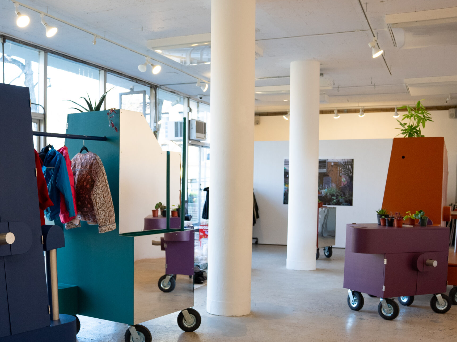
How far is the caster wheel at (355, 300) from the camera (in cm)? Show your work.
Edge pixels: (355, 290), (355, 310)
Physical span ≈ 21.5 cm
Span in the image = 310 − 290 = 20 px
Focal length ≈ 570 px
Depth = focal length × physical span ÷ span in the image = 570 × 21.5 ÷ 20 = 612.8 cm
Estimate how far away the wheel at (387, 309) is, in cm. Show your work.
Edge pixels: (388, 298), (388, 320)
Physical span ≈ 21.7 cm
Span in the image = 320 − 298 = 22 px
Depth = focal length × physical span ÷ span in the image = 570 × 21.7 ÷ 22 = 562.2 cm
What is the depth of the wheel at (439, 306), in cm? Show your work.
Edge pixels: (429, 303), (452, 303)
Physical span ≈ 23.5 cm
Span in the image = 452 − 429 = 23 px
Depth = focal length × physical span ÷ span in the image = 570 × 23.5 ÷ 23 = 582.4 cm
